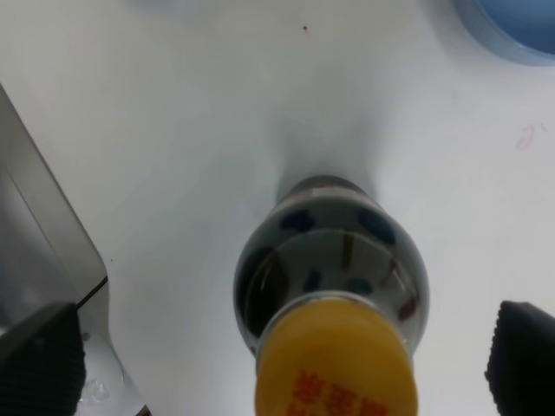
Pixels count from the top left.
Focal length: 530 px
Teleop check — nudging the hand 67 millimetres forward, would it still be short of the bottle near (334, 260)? No.
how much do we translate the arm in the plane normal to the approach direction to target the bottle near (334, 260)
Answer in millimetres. 13 millimetres right and 5 millimetres up.
